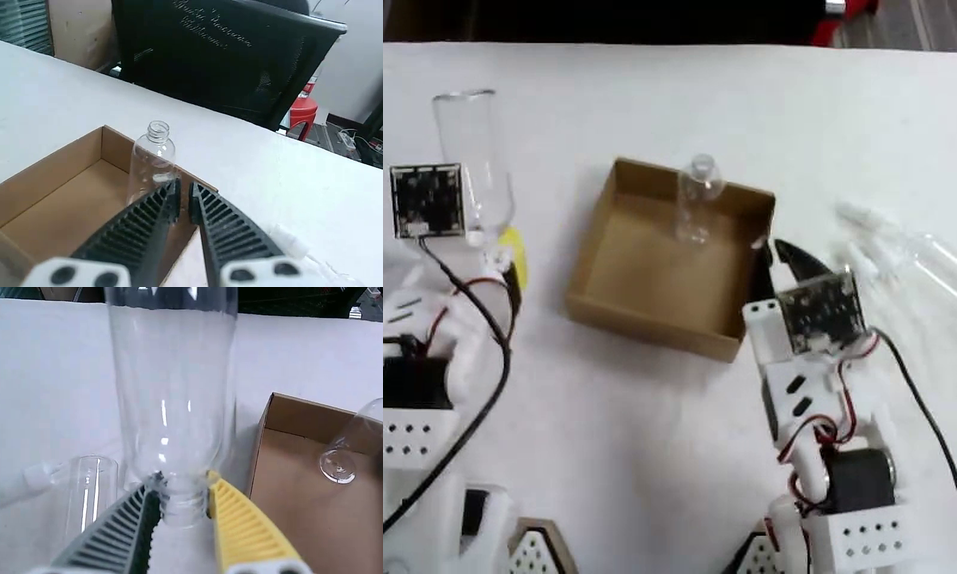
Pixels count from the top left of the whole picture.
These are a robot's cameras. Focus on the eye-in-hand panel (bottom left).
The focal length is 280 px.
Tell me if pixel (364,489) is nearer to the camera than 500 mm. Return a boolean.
true

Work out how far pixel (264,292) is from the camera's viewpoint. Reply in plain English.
Its depth is about 594 mm.

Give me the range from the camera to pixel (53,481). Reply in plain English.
It's about 271 mm away.

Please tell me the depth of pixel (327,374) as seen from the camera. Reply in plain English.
Its depth is about 391 mm.

